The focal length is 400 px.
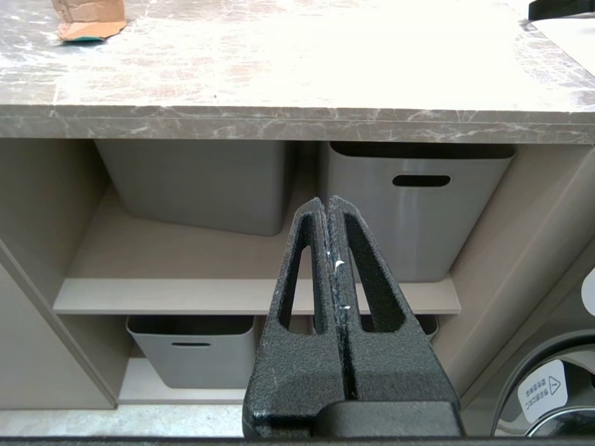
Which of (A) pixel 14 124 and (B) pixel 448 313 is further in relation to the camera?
(B) pixel 448 313

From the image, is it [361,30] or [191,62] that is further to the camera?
[361,30]

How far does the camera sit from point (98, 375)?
85.8cm

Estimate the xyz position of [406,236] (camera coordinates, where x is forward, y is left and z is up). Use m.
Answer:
(0.645, -0.174, -0.023)

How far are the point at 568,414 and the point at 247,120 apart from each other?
1.515 feet

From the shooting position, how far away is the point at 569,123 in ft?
1.27

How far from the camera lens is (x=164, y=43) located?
0.46 metres

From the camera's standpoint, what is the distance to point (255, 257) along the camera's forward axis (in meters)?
0.78

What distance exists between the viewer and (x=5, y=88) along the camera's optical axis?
0.37 metres

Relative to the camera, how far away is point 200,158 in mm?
677

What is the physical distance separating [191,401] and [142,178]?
589 mm

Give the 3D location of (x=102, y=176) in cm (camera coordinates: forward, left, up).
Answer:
(88.2, 43.1, 10.2)

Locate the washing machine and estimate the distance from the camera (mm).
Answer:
(589, 365), 423 mm

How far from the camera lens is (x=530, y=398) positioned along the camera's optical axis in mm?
501

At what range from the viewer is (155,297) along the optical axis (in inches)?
28.06

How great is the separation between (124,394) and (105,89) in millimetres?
847

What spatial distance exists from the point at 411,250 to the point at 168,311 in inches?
17.04

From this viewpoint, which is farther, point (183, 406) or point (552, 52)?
point (183, 406)
